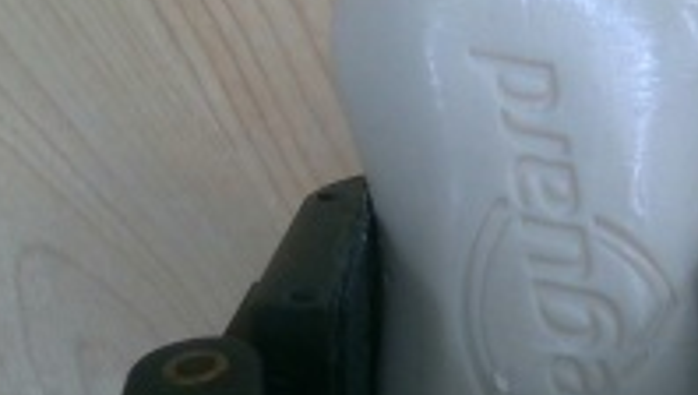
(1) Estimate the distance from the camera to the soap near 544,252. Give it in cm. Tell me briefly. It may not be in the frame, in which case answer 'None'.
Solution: Looks like 7.1 cm.
